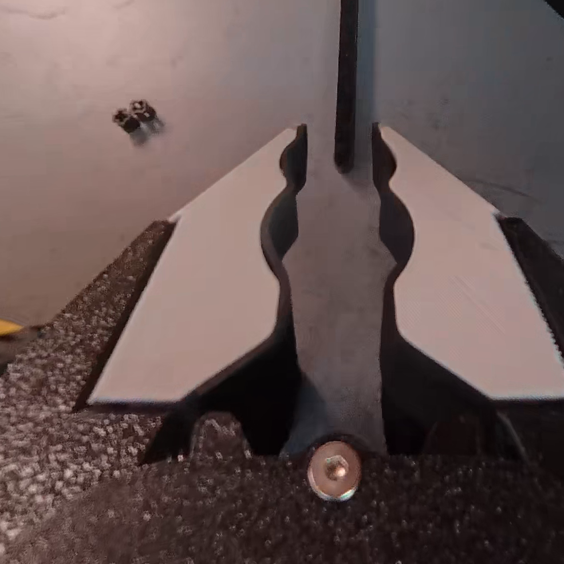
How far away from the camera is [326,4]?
7.04 inches

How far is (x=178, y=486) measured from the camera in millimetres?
59

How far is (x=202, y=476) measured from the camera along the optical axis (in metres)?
0.059

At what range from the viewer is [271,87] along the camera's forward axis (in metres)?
0.181

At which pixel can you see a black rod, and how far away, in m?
[348,54], 0.170 m

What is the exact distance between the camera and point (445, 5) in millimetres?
171

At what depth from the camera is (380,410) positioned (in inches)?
6.69

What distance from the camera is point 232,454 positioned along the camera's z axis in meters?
0.064

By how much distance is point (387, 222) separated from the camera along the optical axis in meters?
0.110
